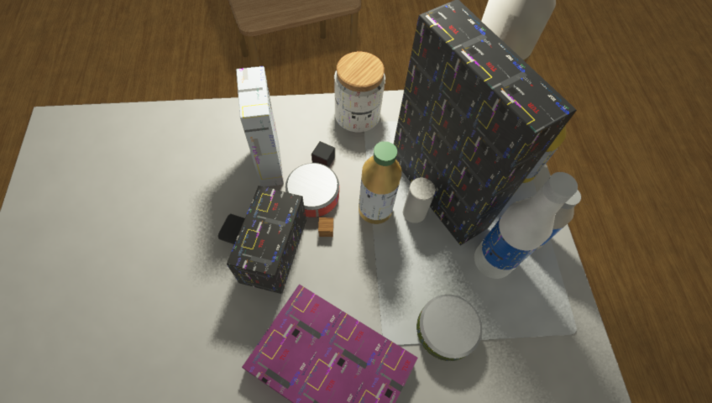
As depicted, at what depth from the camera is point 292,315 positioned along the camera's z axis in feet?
1.925

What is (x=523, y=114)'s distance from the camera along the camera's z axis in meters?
0.426

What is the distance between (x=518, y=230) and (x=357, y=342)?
0.253 m

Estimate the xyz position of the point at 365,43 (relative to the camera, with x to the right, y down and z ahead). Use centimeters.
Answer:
(4.6, -75.9, 206.5)

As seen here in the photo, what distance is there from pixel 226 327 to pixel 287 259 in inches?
5.03

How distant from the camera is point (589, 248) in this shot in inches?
63.27

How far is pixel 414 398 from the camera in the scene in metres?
0.568

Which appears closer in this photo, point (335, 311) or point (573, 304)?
point (335, 311)

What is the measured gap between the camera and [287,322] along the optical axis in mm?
582

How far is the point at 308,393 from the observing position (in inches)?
21.34

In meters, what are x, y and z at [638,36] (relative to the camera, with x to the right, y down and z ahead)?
(1.420, -0.829, 2.164)

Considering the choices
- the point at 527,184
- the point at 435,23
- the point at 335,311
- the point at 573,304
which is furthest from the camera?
the point at 527,184

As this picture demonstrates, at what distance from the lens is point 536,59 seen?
206.0 cm

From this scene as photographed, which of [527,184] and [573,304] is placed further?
[527,184]

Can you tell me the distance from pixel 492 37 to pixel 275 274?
38.2 centimetres

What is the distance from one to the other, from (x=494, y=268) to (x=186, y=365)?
1.458 ft

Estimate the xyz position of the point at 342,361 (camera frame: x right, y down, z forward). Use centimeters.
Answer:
(-1.7, 20.8, 56.1)

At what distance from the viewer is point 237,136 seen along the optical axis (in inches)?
29.66

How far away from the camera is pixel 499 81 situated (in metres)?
0.445

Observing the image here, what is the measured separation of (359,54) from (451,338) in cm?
45.2

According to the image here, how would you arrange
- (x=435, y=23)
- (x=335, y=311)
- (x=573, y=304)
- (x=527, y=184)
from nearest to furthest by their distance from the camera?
(x=435, y=23) → (x=335, y=311) → (x=573, y=304) → (x=527, y=184)

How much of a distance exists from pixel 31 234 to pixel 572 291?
32.31 inches

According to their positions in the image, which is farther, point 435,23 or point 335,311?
point 335,311
